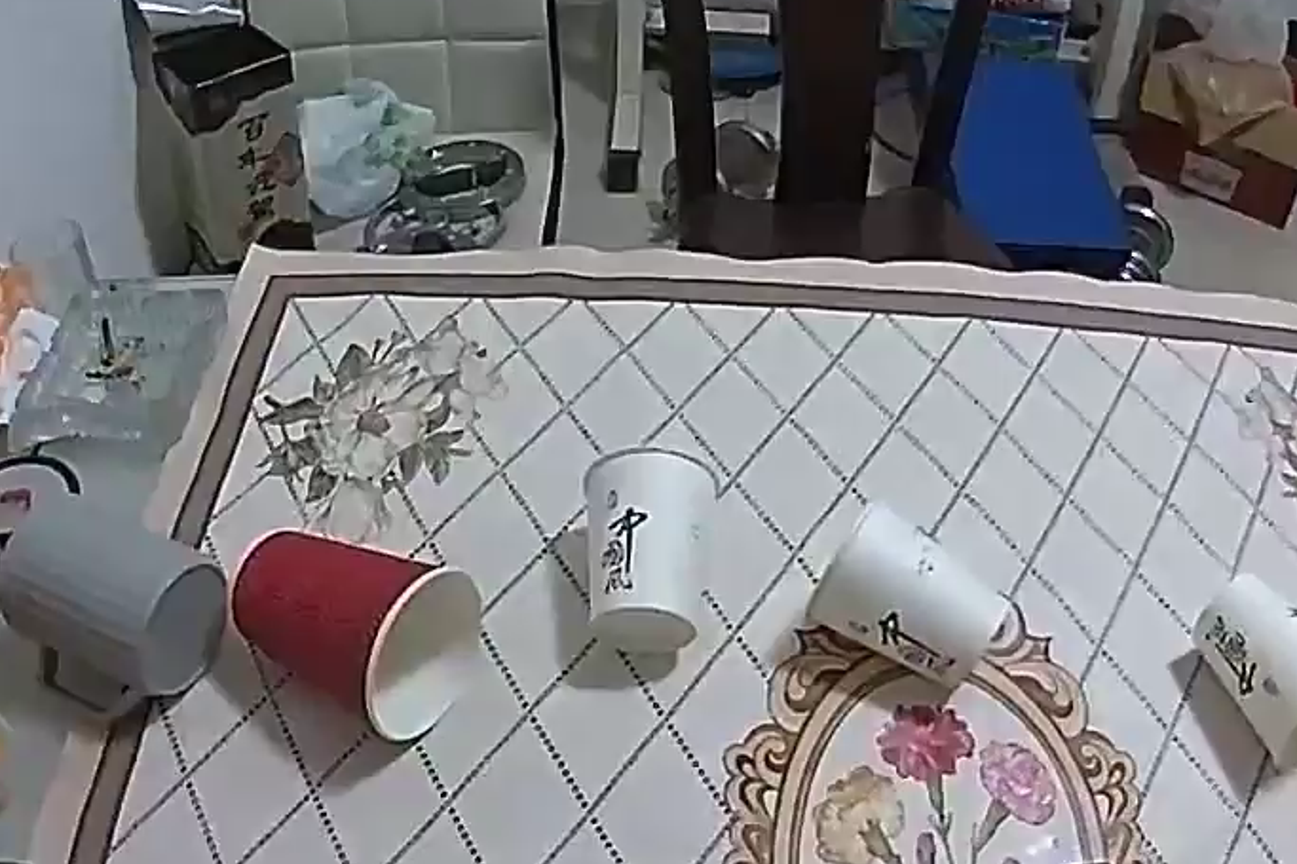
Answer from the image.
Input: To slip past the white paper cup near (1296, 678) without contact, should the gripper travel along the right or left part of the frame?
Output: Left
Input: Moving sideways at a steady speed, the red paper cup near (367, 625) would exit the picture quickest by heading which way, right or left?
Output: Left
Input: Someone sees this photo reflected in a mirror. Which half, left or right, should they look at to find the red paper cup near (367, 625)?
Output: Right
